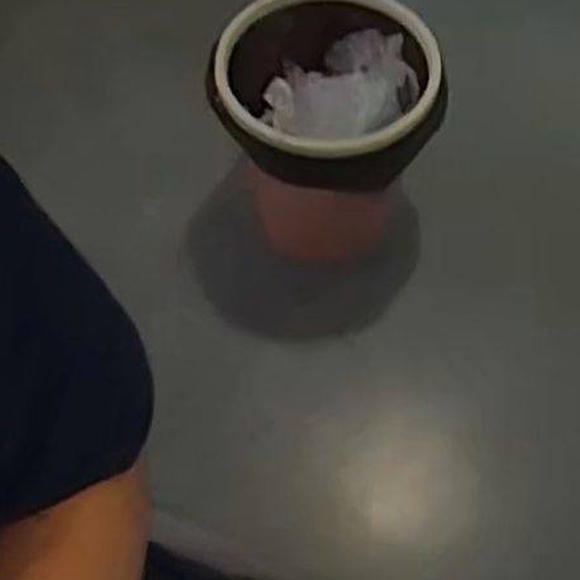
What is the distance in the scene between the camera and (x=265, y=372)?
5.716ft

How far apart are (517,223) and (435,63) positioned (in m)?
0.487

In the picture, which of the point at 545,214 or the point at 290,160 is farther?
the point at 545,214

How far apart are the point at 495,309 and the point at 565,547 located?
15.44 inches

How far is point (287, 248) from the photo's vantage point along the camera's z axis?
4.716 ft

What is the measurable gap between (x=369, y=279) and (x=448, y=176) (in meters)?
0.359

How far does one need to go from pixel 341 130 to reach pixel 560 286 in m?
0.621

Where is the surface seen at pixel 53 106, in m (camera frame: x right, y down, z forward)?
(-0.359, -0.282, 1.508)

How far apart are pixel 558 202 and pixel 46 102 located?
2.745 ft

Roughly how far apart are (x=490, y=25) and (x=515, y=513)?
1069 millimetres

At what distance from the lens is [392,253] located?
4.522 ft

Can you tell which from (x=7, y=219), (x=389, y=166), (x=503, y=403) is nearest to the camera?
(x=389, y=166)

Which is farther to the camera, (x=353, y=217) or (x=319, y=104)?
(x=353, y=217)

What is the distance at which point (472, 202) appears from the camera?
64.80 inches

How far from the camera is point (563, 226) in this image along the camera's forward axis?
158.0 centimetres

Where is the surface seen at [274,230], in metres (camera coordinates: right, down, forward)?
(-0.022, -0.088, 1.437)

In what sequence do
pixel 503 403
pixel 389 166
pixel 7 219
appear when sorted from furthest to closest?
1. pixel 503 403
2. pixel 7 219
3. pixel 389 166

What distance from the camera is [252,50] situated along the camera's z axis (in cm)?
130.1

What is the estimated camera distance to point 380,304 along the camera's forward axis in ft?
4.578

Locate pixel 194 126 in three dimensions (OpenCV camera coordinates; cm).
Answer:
(-13.8, -23.9, 142.9)

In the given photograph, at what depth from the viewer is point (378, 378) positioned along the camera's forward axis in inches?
66.95

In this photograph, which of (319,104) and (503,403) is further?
(503,403)

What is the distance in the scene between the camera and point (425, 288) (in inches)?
65.86
